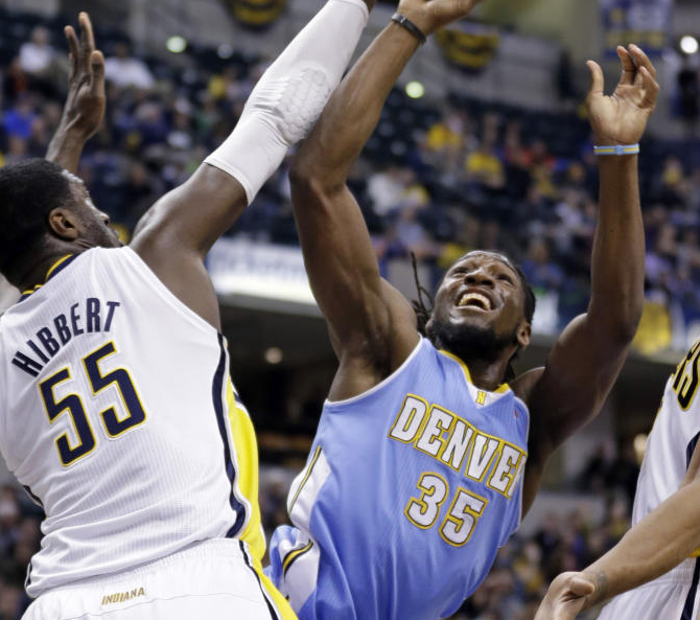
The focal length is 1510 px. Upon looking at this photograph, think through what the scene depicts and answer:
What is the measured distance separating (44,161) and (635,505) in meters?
1.80

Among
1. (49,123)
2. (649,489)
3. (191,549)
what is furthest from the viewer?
(49,123)

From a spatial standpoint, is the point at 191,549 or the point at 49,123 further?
the point at 49,123

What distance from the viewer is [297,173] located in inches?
159

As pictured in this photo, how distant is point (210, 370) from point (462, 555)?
1.02 meters

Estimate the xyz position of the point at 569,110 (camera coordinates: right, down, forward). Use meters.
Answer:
(3.46, -3.14, 23.60)

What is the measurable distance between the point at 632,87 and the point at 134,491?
1839 mm

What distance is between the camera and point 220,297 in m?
16.4

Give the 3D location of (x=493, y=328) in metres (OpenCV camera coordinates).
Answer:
(0.41, 0.05, 4.30)

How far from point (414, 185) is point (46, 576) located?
1558cm

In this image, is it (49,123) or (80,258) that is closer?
(80,258)

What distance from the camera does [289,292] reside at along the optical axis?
16.8m

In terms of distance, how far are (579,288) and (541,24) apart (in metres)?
9.76

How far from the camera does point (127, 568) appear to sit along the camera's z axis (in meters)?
3.32

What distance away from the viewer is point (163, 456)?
10.9 feet

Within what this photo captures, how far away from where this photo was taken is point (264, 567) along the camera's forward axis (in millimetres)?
4495

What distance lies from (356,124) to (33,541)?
852 cm

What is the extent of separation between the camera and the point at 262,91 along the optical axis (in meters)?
3.82

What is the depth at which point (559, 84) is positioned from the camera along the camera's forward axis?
24.0 meters

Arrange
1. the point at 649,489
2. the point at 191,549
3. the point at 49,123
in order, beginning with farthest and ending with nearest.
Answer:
the point at 49,123, the point at 649,489, the point at 191,549

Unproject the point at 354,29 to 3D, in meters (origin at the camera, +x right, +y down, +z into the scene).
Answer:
(0.01, -0.74, 3.96)

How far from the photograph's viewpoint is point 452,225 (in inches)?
725

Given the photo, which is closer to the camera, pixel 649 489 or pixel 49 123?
pixel 649 489
